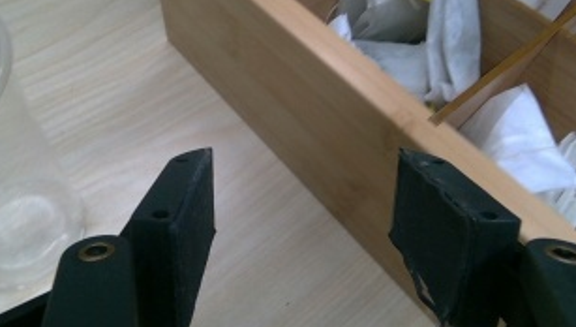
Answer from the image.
Query: From the camera's point of view, is the point at (x=231, y=94) or the point at (x=415, y=153) farther away?
Result: The point at (x=231, y=94)
Query: From the camera's point of view, is the point at (x=462, y=162) or the point at (x=323, y=299) farther away?
Result: The point at (x=323, y=299)
Query: From the camera's point of view, is the point at (x=501, y=171) or the point at (x=248, y=194) farther away?
Result: The point at (x=248, y=194)
Query: Please tell me the depth of the point at (x=494, y=21) as seen from the camera. (in cm) A rough figure will do. Don't use digits.
Result: Sixteen centimetres
Query: Distance, the point at (x=501, y=171) to the point at (x=462, y=162) (cm)? A rough figure will do. Don't use digits.
Result: One centimetre
